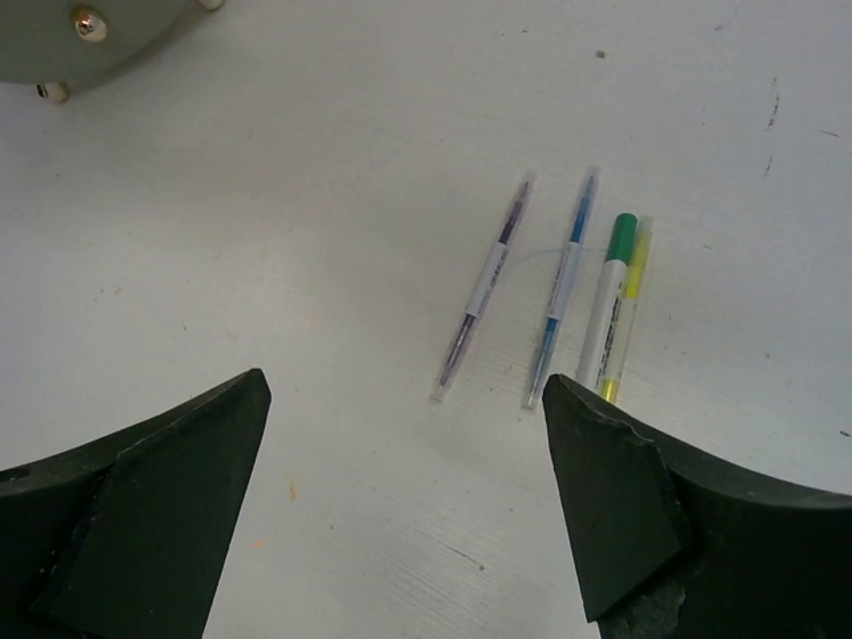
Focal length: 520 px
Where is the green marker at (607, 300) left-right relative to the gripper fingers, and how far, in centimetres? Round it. right by 11 cm
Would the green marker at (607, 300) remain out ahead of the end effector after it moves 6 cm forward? yep
